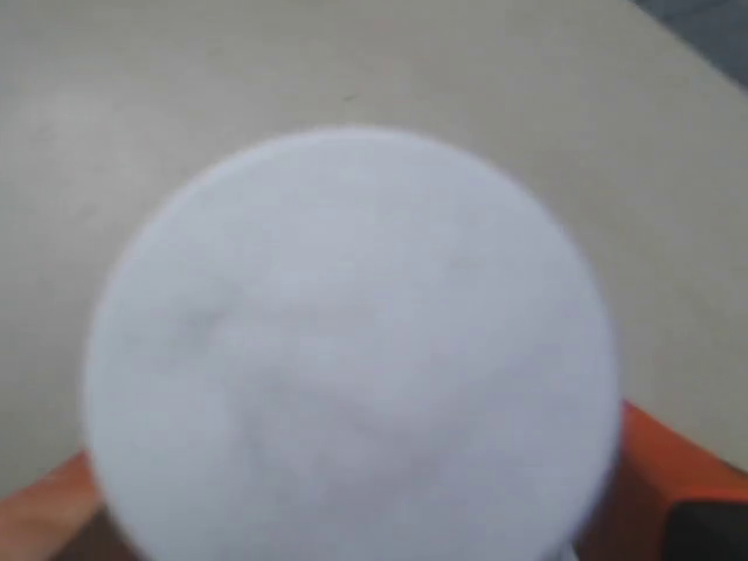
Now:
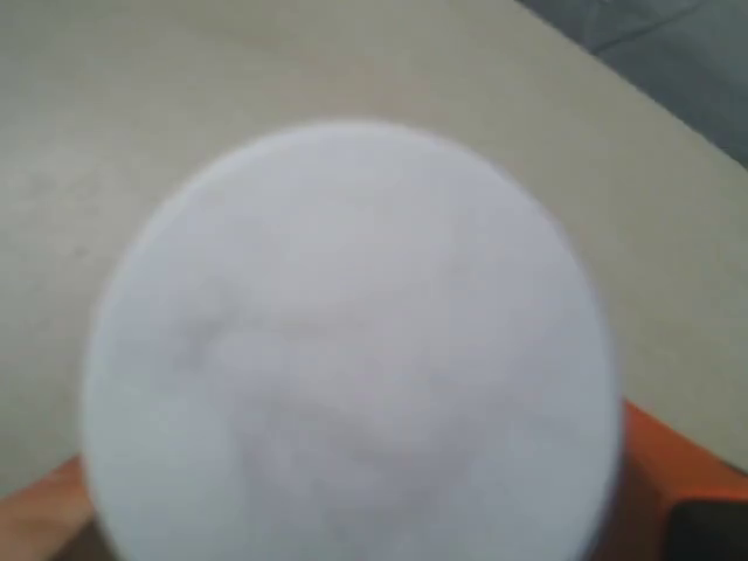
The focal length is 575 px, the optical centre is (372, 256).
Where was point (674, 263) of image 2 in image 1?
[726, 264]
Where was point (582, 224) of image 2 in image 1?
[625, 215]
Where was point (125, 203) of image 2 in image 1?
[123, 165]
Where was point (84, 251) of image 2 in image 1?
[76, 216]
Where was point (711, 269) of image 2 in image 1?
out of view
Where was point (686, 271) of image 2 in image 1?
[738, 274]
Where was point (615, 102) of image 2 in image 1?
[670, 80]
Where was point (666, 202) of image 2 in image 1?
[721, 196]
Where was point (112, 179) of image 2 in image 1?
[110, 138]
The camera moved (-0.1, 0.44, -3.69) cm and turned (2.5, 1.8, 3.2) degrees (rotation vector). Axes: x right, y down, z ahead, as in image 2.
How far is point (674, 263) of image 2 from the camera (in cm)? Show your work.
In image 1: (726, 264)
Lens distortion: small
With the camera's turn undone = (726, 264) rotated by (-2.5, -1.8, -3.2) degrees = (702, 270)
Disparity in x = 702 - 674 = 28 px
Pixels from centre = 702 - 372 = 330 px
Depth = (focal length * move right - pixels from centre * move ahead) / disparity = (575 * (-0.1) - 330 * (-3.69)) / 28 = (-57.5 - (-1217.7)) / 28 = 1160.2 / 28 = 41.4 cm
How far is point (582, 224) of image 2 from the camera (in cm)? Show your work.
In image 1: (625, 215)
Lens distortion: small
With the camera's turn undone = (625, 215) rotated by (-2.5, -1.8, -3.2) degrees = (601, 227)
Disparity in x = 601 - 582 = 19 px
Pixels from centre = 601 - 372 = 229 px
Depth = (focal length * move right - pixels from centre * move ahead) / disparity = (575 * (-0.1) - 229 * (-3.69)) / 19 = (-57.5 - (-845.01)) / 19 = 787.51 / 19 = 41.4 cm
